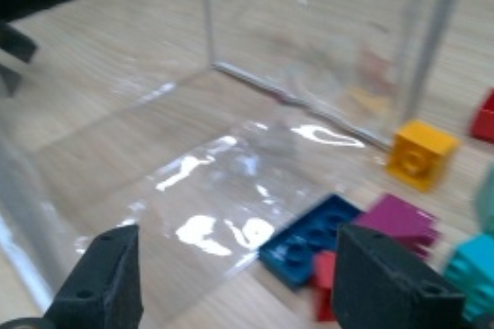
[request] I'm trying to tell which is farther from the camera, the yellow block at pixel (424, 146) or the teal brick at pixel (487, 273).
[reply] The farther one is the yellow block.
